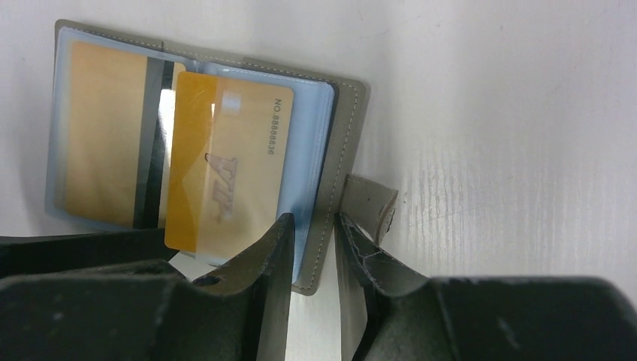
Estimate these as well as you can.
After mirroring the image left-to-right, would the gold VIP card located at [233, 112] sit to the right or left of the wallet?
right
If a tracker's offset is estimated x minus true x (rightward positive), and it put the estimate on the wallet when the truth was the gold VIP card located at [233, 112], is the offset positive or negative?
positive
